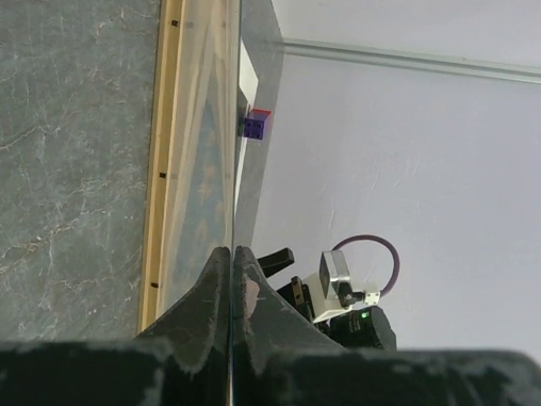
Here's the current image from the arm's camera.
What's the distance to the point at x=315, y=132 from the camera position (centimetres)? Return JSON. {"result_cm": 104.8}
Depth of the point at x=505, y=226 from the viewer (centimetres)? Return JSON. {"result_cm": 101.2}
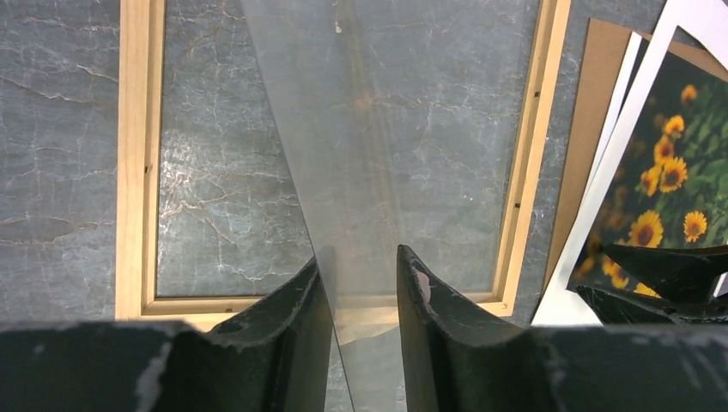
What's the distance to the point at x=524, y=38 from the camera position (centimetres)? Return JSON. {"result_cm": 33.2}
Depth of the point at x=629, y=42 from the viewer (centimetres)? Return JSON. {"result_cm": 37.0}
